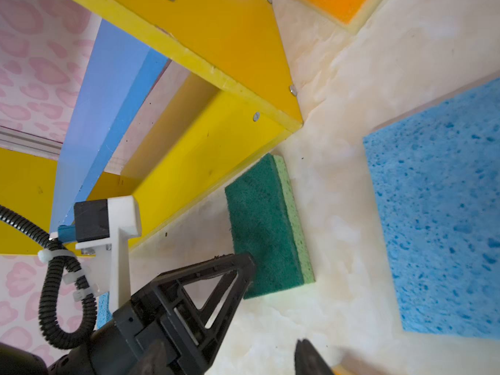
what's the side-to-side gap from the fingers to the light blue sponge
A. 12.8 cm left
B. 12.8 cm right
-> B
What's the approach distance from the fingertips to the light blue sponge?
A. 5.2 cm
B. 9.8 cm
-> A
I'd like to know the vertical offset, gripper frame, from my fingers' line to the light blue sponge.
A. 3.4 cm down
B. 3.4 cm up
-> B
